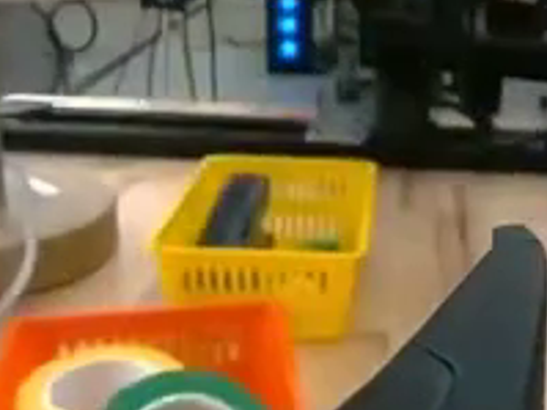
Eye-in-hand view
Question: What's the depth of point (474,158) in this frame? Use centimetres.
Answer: 66.5 centimetres

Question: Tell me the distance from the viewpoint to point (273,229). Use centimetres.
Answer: 56.2 centimetres

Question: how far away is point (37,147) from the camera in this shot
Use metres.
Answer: 0.726 metres

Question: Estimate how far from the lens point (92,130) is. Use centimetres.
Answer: 71.5 centimetres

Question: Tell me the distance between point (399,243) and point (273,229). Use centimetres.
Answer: 7.8 centimetres

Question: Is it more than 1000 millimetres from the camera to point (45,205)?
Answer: no

